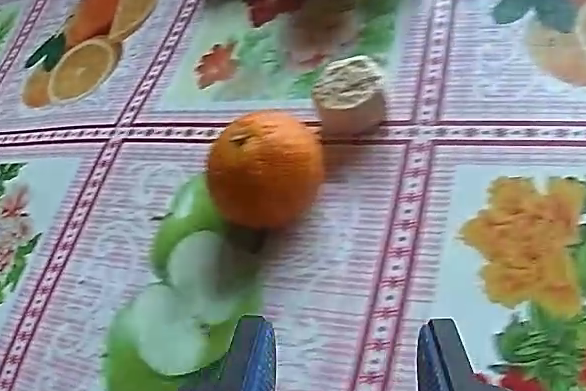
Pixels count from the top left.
true width of the orange at column 263, row 167: 0.035 metres.
estimated depth of the orange at column 263, row 167: 0.172 metres.
